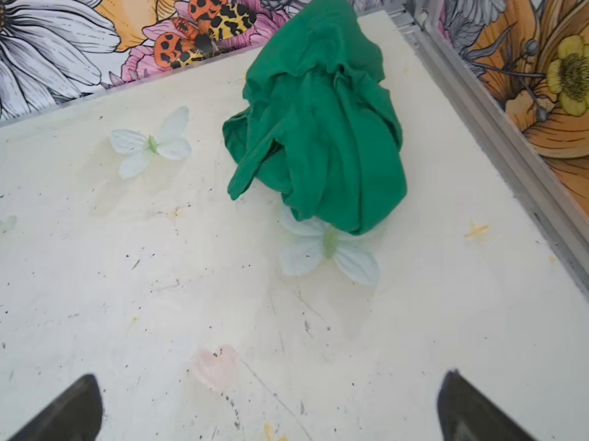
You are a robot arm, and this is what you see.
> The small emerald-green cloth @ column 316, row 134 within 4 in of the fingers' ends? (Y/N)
N
